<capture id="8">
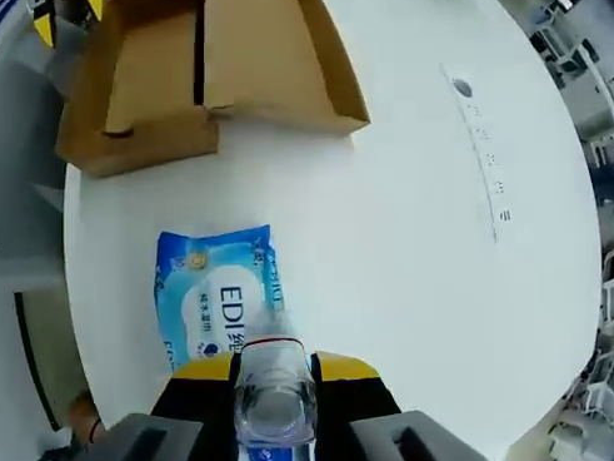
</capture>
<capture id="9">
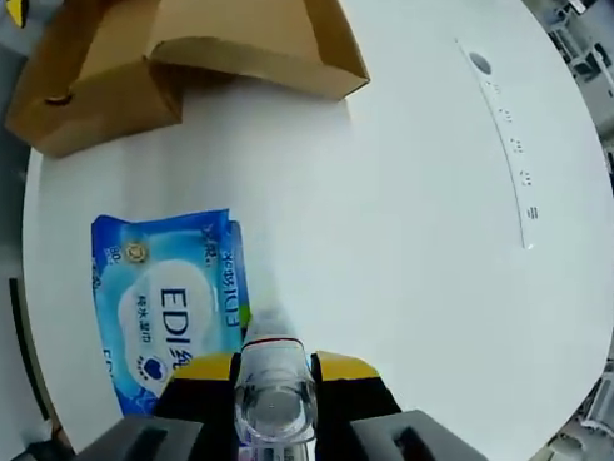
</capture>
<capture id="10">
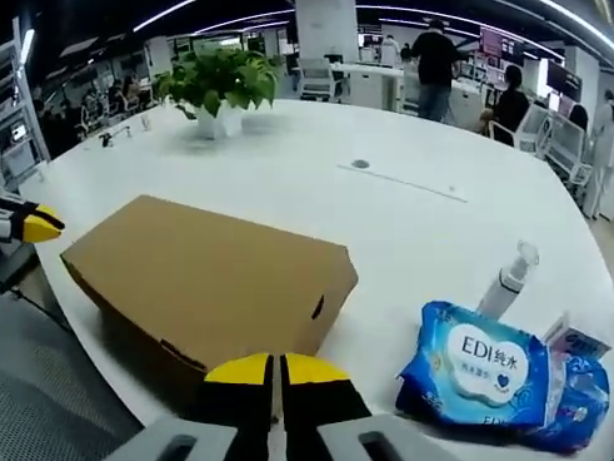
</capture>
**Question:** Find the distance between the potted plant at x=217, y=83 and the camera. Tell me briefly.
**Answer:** Its depth is about 61.4 cm.

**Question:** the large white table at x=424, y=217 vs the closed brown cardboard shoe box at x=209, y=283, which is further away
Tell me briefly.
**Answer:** Farther: the large white table

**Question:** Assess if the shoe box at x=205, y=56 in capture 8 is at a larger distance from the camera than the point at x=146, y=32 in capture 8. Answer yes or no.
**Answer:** no

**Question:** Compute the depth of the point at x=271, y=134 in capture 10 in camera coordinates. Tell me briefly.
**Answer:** Estimated at 75.5 cm.

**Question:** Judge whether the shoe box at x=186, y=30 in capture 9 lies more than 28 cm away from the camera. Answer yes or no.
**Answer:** no

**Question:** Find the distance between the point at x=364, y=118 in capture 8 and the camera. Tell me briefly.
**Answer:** Somewhere near 24.7 cm.

